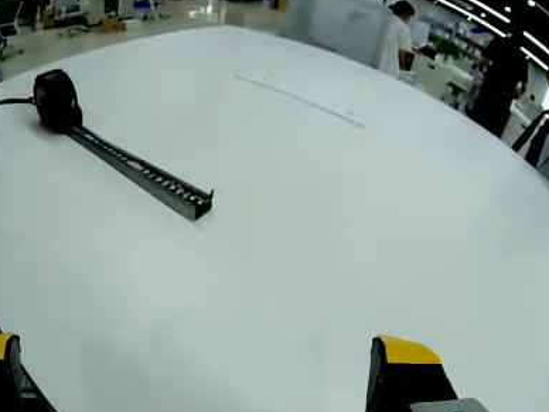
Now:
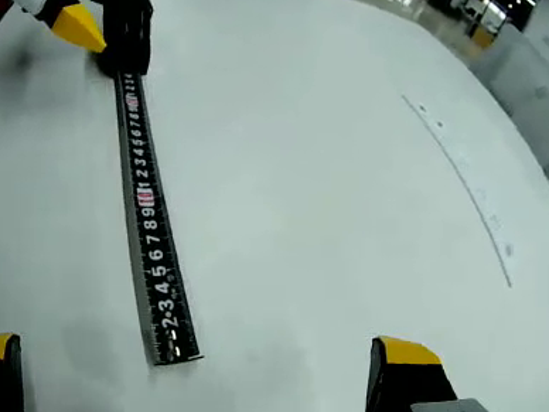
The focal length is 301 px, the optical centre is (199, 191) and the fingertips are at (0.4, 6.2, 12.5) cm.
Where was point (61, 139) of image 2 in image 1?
[41, 183]
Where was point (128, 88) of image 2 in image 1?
[82, 136]
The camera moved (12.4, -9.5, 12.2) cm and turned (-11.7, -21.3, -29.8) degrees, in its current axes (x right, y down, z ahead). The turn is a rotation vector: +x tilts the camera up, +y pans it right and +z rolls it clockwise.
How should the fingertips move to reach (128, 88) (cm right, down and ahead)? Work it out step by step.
In image 1: (82, 136)
Lens distortion: small
Corrected for the turn = (82, 136) rotated by (11.7, 21.3, 29.8) degrees = (250, 51)
Disparity in x = 250 - 128 = 122 px
Pixels from centre = 250 - 199 = 51 px
Depth = (focal length * move right - pixels from centre * move ahead) / disparity = (301 * 12.4 - 51 * 12.2) / 122 = (3732.4 - 622.2) / 122 = 3110.2 / 122 = 25.5 cm
Right of the camera ~ -6.4 cm
Down from the camera ~ -9.3 cm
Offset = (right, down, depth) - fingertips = (-6.4, -9.3, 25.5) - (0.4, 6.2, 12.5) = (-6.8, -15.5, 13.0) cm
Between the fingers? no
